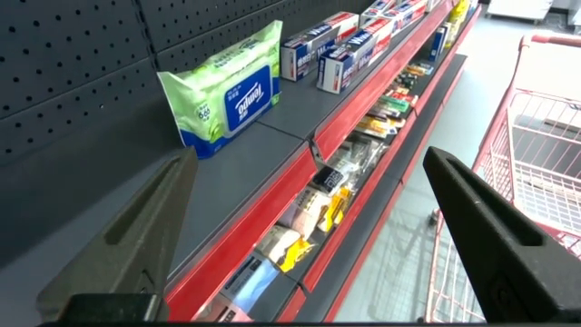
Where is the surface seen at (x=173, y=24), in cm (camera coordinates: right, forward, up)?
(-21.1, 54.1, 26.3)

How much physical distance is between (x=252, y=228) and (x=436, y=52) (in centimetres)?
144.2

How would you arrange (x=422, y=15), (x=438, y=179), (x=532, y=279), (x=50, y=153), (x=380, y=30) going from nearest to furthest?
(x=532, y=279) < (x=438, y=179) < (x=50, y=153) < (x=380, y=30) < (x=422, y=15)

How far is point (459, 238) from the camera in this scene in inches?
4.00

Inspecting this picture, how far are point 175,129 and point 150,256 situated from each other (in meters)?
0.38

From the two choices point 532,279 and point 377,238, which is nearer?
point 532,279

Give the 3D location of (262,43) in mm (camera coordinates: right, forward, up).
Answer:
(-37, 399, 168)

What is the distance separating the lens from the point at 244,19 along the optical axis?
675 millimetres

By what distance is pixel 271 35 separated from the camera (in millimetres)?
414

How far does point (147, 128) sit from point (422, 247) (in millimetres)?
1255

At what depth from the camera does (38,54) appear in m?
0.40

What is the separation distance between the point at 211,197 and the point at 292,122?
16.8 centimetres

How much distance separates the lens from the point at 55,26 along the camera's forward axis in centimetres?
40.4

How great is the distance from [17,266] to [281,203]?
27.2 cm

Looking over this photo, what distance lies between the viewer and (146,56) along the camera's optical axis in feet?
1.71

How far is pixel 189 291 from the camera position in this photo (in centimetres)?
27.3

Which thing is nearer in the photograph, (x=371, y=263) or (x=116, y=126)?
(x=116, y=126)

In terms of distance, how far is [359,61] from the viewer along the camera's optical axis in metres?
0.51

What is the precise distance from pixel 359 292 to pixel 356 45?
0.98m

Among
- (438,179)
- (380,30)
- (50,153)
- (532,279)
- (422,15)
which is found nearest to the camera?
(532,279)

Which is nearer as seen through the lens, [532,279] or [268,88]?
[532,279]

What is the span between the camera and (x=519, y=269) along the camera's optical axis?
0.244 feet

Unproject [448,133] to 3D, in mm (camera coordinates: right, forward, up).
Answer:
(977, 1849, 223)
